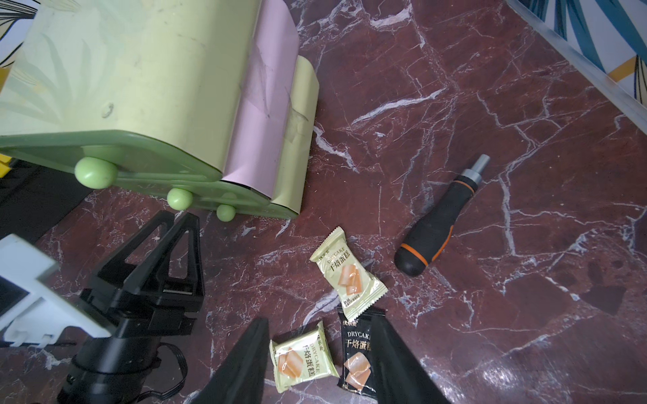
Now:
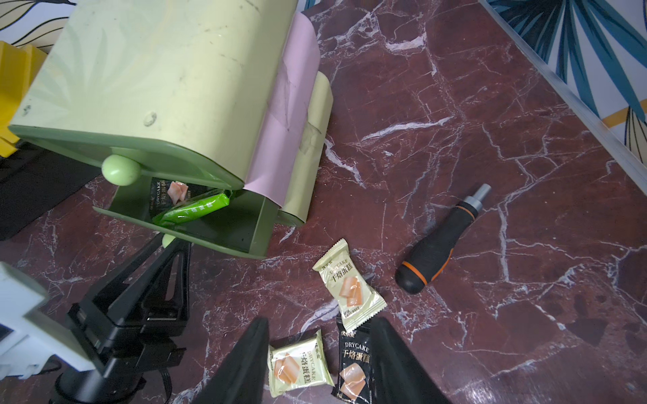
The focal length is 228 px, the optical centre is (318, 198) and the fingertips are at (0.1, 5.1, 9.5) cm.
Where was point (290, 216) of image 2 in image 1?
[282, 208]
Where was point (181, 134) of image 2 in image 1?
[139, 122]
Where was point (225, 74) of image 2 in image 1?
[184, 55]
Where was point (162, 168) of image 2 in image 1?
[140, 168]
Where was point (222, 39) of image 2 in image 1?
[177, 17]
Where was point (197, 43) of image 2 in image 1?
[151, 25]
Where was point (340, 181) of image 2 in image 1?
[333, 168]
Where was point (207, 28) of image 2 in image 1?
[160, 8]
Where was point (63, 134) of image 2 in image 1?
[27, 139]
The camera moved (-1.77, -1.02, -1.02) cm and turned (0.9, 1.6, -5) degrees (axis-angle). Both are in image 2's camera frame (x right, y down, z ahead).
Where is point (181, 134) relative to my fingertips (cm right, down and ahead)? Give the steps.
Match in image 1: (139, 122)
Lens distortion: small
With the camera's turn undone = (139, 122) rotated by (-0.9, -1.6, 5) degrees = (137, 109)
Parallax in x = 137 − 181 = -44 px
Pixels from centre = 137 − 318 = -181 px
Depth = (focal length × move right − pixels from centre × move ahead) / parallax = (228 × (-1.77) − (-181) × (-1.02)) / (-44) = (-403.56 − 184.62) / (-44) = -588.18 / (-44) = 13.4 cm
Right of the camera ≈ -8.1 cm
Down from the camera ≈ -3.5 cm
Offset = (right, down, depth) − fingertips = (-8.1, -3.5, 13.4) − (0.1, 5.1, 9.5) = (-8.2, -8.6, 3.9) cm
If I closed now, would that point be between the fingertips? no
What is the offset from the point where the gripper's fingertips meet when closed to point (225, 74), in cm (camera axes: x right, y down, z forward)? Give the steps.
Match in image 1: (184, 55)
Lens distortion: small
With the camera's turn undone = (184, 55) rotated by (-0.9, -1.6, 5) degrees = (190, 46)
Parallax in x = 190 − 225 = -35 px
Pixels from centre = 190 − 318 = -128 px
Depth = (focal length × move right − pixels from centre × move ahead) / parallax = (228 × (-1.77) − (-128) × (-1.02)) / (-35) = (-403.56 − 130.56) / (-35) = -534.12 / (-35) = 15.3 cm
Right of the camera ≈ -6.2 cm
Down from the camera ≈ -7.8 cm
Offset = (right, down, depth) − fingertips = (-6.2, -7.8, 15.3) − (0.1, 5.1, 9.5) = (-6.3, -12.9, 5.8) cm
If I closed now, would that point be between the fingertips? no
